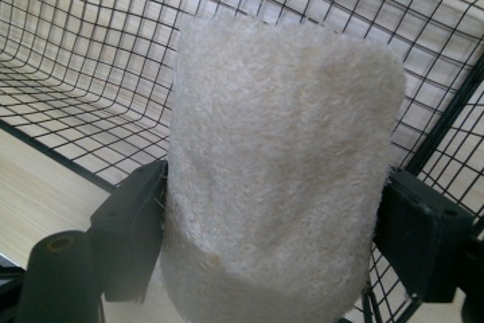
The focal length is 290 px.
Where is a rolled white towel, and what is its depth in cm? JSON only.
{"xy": [284, 154], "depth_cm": 6.1}
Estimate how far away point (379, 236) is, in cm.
8.9
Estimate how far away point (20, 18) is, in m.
0.235
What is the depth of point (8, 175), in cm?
27.8
